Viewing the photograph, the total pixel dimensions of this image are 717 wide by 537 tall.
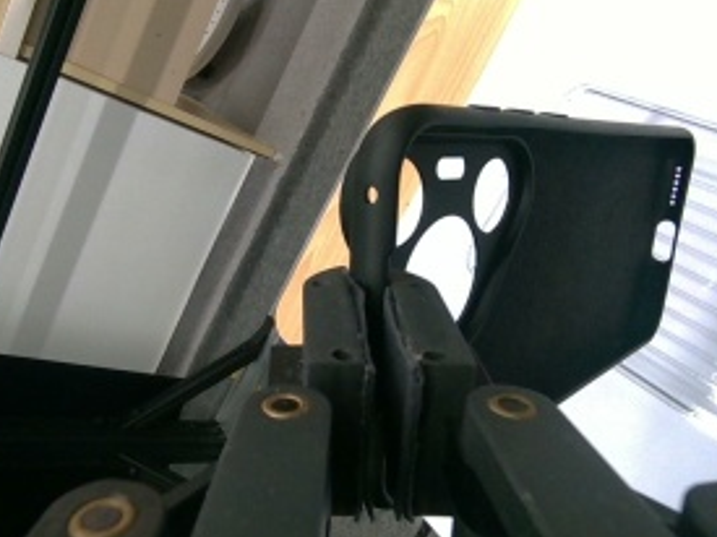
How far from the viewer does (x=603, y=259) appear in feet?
0.573

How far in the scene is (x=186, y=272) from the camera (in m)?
1.535

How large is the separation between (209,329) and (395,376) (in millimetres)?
1587

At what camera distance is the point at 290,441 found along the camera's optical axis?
0.064 m

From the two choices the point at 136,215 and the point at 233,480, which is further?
the point at 136,215

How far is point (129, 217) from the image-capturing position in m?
1.347

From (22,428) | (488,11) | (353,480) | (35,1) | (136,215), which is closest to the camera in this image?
(353,480)

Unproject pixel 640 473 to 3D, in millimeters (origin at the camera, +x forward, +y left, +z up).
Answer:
(288, -138, -101)

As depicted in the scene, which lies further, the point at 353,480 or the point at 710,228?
the point at 710,228

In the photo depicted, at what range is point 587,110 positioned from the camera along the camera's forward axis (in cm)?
34.4

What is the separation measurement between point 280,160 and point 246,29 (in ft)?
1.754

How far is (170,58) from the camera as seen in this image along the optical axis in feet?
4.181

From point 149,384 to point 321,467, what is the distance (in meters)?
1.385

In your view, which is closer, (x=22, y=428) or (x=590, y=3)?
(x=590, y=3)

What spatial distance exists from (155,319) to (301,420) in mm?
1579

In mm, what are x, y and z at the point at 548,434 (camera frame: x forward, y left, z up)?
(67, -22, -19)

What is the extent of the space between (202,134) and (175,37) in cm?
22.7

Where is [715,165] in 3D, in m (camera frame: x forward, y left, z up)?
(0.295, -0.175, 0.050)

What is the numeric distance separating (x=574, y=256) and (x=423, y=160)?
3.03 inches

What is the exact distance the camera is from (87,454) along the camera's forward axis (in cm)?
116.5

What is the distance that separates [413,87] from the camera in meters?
0.460

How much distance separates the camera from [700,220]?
0.958 feet

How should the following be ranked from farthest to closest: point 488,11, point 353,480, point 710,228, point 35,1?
point 35,1 > point 488,11 > point 710,228 > point 353,480
